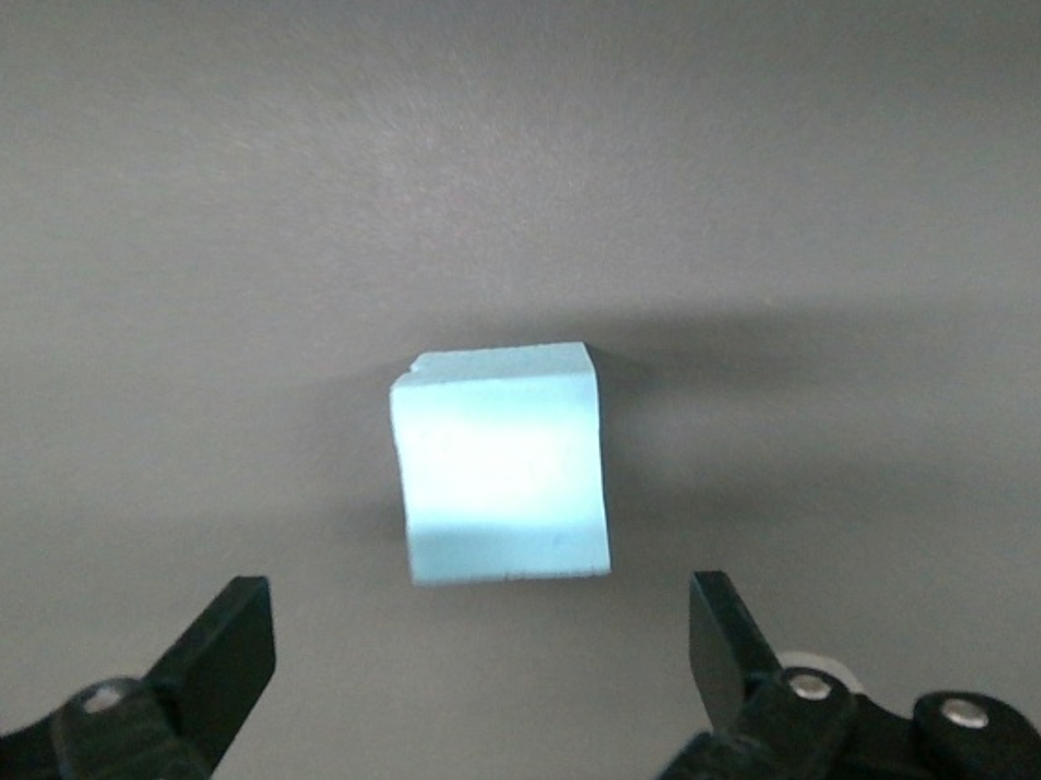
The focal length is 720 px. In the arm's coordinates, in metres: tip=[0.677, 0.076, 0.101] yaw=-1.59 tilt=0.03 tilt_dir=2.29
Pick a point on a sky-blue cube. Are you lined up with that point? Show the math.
Sky-blue cube: at (500, 464)
Going straight down, the gripper lands at: (496, 552)
Offset right in the picture ≈ 0.002 m
Offset up in the picture ≈ 0.026 m
Picture right, in the arm's axes = (cos(yaw), sin(yaw)) = (cos(-1.59), sin(-1.59)) = (-0.019, -1.000)
Picture up, in the arm's axes = (-sin(yaw), cos(yaw)) = (1.000, -0.019)
Move = offset right × picture right + offset up × picture up = 0.002 × (-0.019, -1.000) + 0.026 × (1.000, -0.019) = (0.026, -0.002) m
New position = tip + move = (0.677, 0.076) + (0.026, -0.002) = (0.703, 0.074) m
Length of the move = √(0.026² + (-0.002)²) = 0.026 m
Lined up (within 0.02 m)? 0.026 ≥ 0.02, so no
